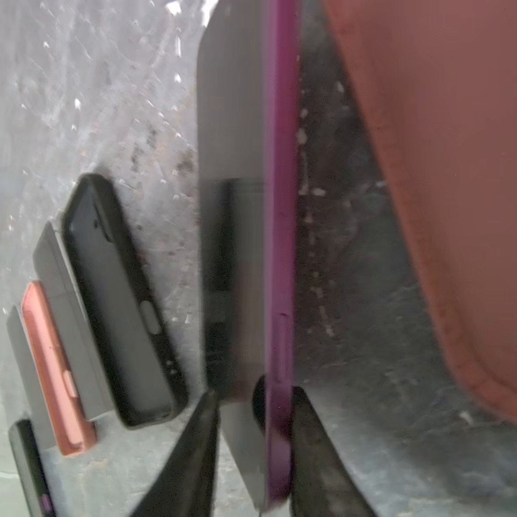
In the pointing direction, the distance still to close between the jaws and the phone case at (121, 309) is 9 cm.
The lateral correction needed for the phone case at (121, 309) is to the left.
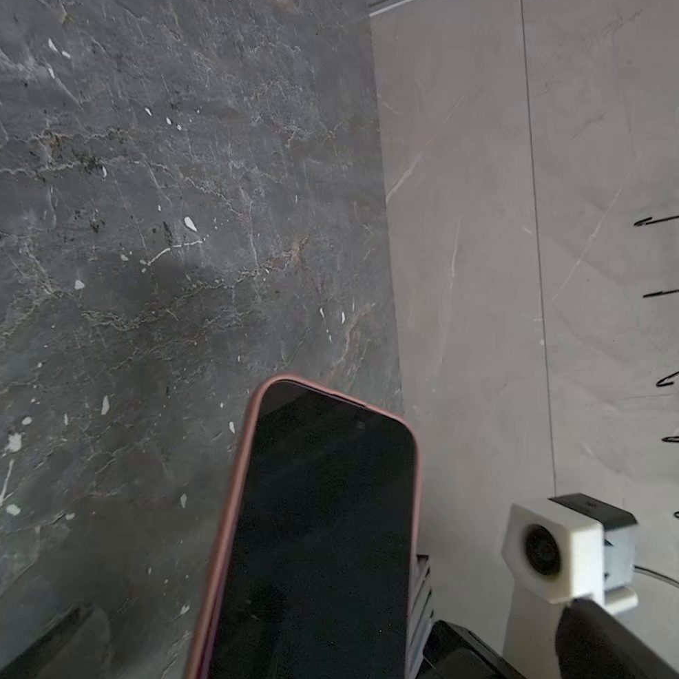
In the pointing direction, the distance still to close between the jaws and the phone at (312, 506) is 6 cm.
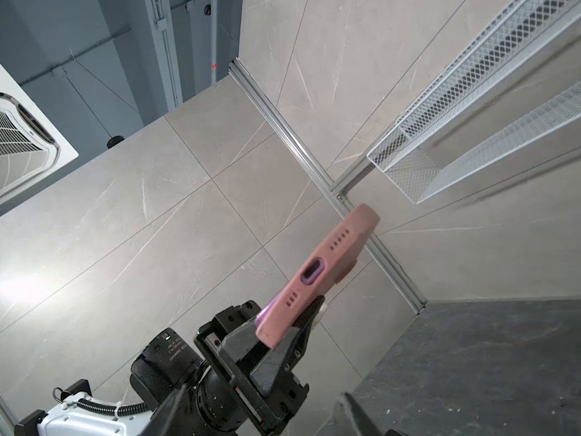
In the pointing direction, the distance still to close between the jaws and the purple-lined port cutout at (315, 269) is 4 cm.
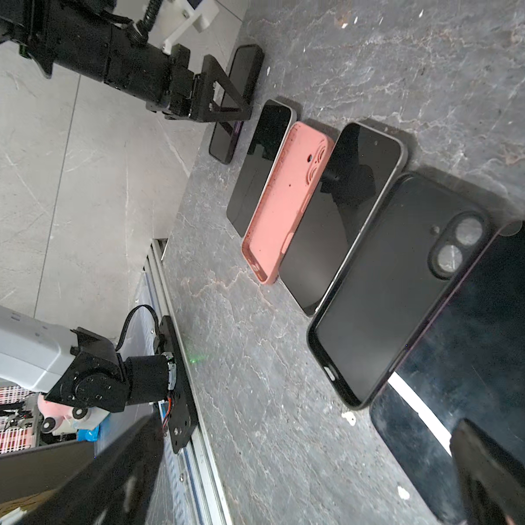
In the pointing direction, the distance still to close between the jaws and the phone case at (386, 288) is 11 cm.
